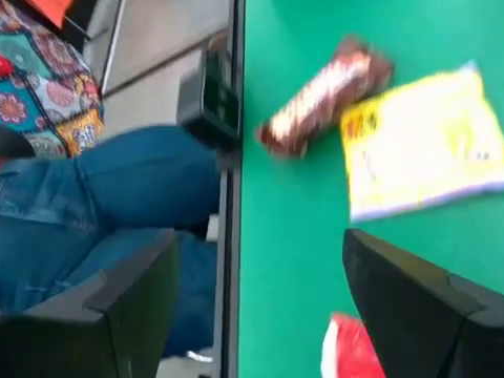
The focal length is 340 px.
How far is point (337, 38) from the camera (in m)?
0.26
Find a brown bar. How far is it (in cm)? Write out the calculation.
Pixel: (323, 95)
Opposite edges: (275, 154), (375, 52)
Apparent size = sqrt((375 - 275)^2 + (154 - 52)^2) = 143 px
Actual size: about 9.1 cm
Distance from the camera = focal length * actual size / apparent size = 340 * 9.1 / 143 = 21.6 cm
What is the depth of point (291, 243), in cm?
21.8
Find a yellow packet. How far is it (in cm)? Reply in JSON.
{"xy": [422, 142], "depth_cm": 19.0}
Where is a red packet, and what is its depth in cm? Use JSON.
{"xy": [353, 347], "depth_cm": 17.4}
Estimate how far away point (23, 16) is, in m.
2.10
